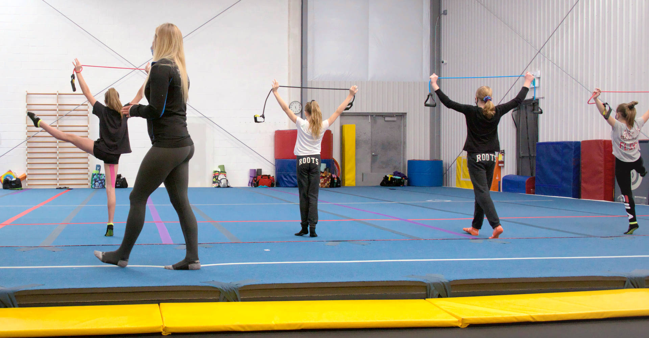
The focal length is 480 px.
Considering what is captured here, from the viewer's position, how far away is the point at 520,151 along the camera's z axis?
11477 mm

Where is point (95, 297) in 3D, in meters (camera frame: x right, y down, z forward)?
(-1.19, 0.67, 2.47)

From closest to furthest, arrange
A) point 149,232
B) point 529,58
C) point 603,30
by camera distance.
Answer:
point 149,232 < point 603,30 < point 529,58

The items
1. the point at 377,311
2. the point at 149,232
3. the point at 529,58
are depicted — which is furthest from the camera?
the point at 529,58

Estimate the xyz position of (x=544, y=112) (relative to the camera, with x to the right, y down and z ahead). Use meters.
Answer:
(4.91, -1.26, 10.64)

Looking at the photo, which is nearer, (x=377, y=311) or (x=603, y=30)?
(x=377, y=311)

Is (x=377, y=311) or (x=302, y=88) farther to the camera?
(x=302, y=88)

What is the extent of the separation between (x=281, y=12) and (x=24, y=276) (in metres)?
12.6

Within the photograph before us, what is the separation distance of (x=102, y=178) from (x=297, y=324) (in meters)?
12.1

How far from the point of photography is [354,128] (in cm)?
1445

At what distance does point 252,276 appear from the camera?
2.91 metres

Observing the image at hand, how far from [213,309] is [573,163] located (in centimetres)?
890

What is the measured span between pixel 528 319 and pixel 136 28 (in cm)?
1336

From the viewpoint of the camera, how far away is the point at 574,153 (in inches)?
366

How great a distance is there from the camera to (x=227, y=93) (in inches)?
546

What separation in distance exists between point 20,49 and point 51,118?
6.35ft

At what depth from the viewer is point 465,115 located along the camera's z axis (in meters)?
4.59

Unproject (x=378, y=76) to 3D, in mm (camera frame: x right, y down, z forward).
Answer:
(1671, -2894, 14844)

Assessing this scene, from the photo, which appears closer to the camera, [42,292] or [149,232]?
[42,292]

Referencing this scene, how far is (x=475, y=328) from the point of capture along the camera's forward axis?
2.28m

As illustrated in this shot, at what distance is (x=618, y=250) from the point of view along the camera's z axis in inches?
155

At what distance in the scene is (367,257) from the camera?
12.0ft

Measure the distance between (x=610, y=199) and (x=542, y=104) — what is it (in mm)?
2801
